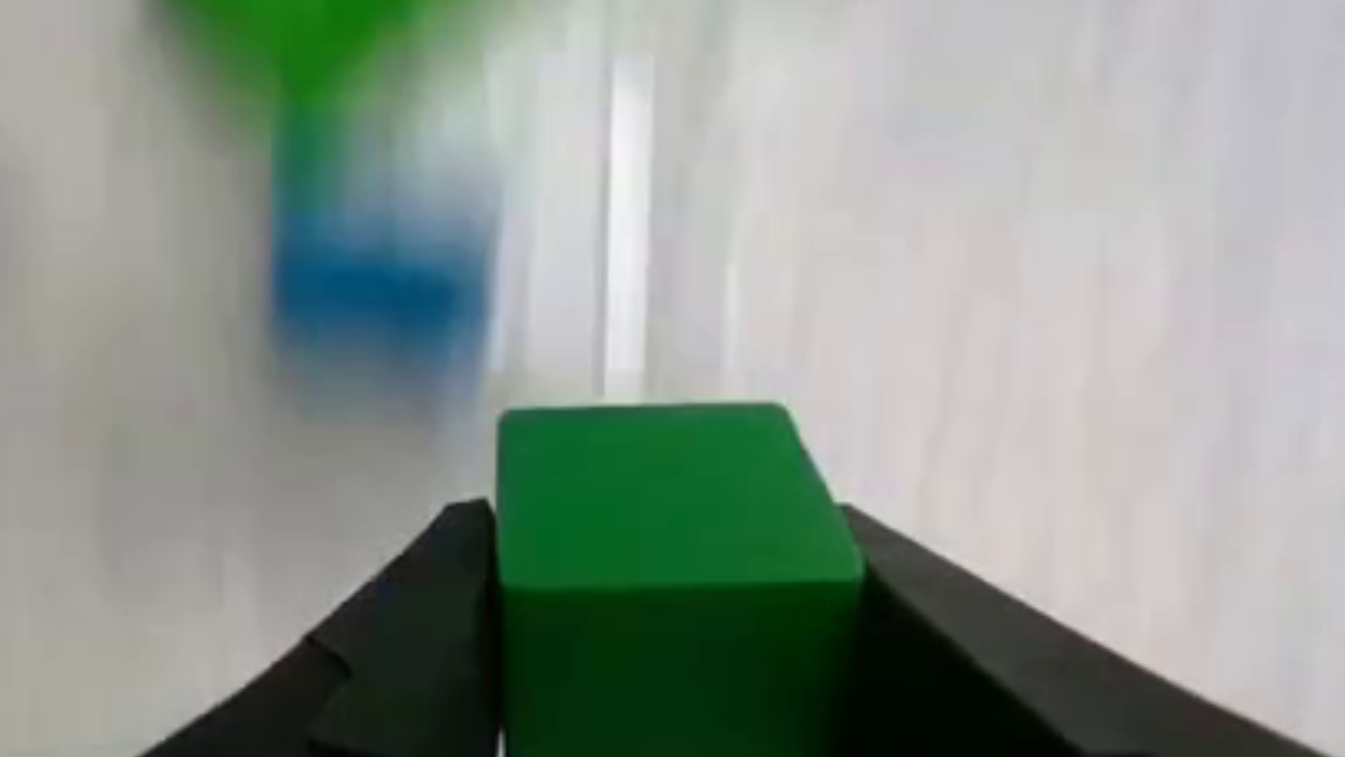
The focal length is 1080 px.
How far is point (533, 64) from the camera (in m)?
0.20
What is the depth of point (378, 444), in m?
0.19
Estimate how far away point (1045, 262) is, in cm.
21.3
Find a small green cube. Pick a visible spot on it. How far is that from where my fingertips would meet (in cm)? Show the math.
Where the fingertips would meet: pixel (636, 567), depth ≈ 10.9 cm
Small green cube: pixel (675, 613), depth ≈ 8.6 cm
Forward = object depth - fingertip depth = 8.6 - 10.9 = -2.3 cm
Right of the fingertips ≈ 0.1 cm
Down from the fingertips ≈ 0.0 cm
Distance = sqrt(forward^2 + right^2 + down^2) = sqrt((-2.3)^2 + 0.1^2 + 0.0^2) = 2.3 cm
